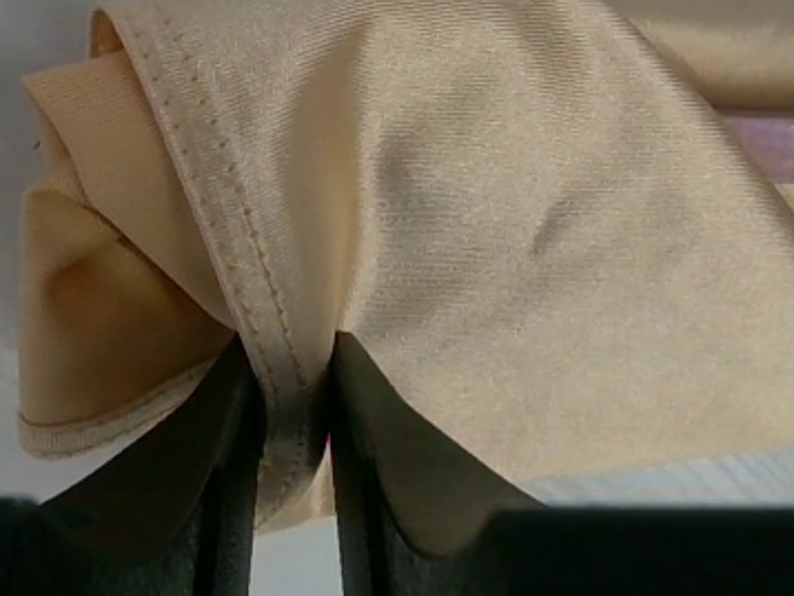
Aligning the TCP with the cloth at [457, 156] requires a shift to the right.
